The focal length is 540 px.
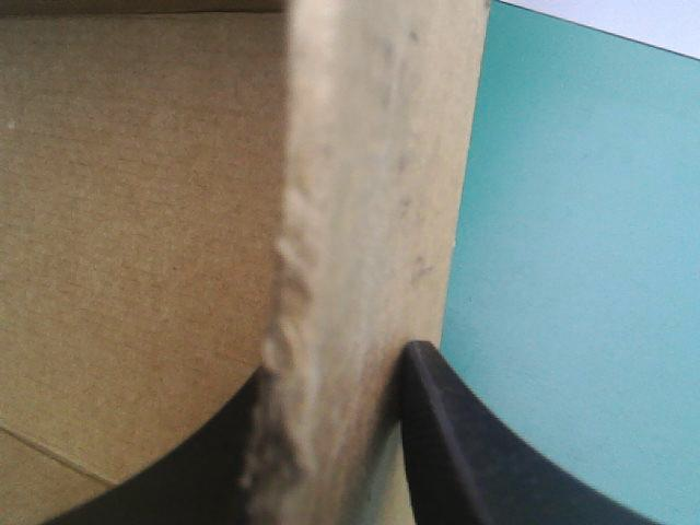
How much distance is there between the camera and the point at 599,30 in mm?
435

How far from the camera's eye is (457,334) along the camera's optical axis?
1.212 feet

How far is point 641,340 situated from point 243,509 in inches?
13.58

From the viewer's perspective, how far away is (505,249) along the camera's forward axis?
384mm

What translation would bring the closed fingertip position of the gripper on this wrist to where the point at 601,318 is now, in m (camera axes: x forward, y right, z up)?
(0.231, 0.162, -0.021)

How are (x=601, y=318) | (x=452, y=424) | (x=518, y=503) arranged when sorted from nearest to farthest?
(x=518, y=503) → (x=452, y=424) → (x=601, y=318)

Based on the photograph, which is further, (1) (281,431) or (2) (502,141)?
(2) (502,141)

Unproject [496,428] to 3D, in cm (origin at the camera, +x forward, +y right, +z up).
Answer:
(8.4, 2.3, -3.0)

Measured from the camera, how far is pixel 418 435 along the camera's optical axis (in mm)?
101

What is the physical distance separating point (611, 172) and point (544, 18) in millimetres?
150

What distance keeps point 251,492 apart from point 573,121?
0.41m

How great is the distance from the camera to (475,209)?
1.315 feet

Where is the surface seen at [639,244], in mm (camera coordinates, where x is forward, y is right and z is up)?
(365, 195, -5)

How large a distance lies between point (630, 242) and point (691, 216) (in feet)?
0.14

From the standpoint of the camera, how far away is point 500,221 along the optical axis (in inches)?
15.47

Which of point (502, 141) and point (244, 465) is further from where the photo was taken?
point (502, 141)

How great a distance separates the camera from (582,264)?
1.209 feet

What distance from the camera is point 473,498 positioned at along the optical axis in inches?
2.56

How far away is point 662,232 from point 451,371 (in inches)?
12.79

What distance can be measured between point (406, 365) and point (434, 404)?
2.0 cm

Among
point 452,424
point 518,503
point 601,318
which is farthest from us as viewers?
point 601,318

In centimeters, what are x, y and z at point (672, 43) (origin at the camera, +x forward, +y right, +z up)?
(41.3, 24.5, 14.7)

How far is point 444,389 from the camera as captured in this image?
96 millimetres

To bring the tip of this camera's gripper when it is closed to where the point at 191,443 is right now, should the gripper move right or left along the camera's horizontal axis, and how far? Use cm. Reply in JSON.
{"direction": "left", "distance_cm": 2.4}

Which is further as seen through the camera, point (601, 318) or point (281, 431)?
point (601, 318)

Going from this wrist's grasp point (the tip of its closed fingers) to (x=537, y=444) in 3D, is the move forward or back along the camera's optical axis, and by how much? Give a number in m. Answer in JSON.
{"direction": "forward", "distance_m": 0.211}

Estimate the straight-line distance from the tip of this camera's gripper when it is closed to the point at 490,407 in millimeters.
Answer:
254
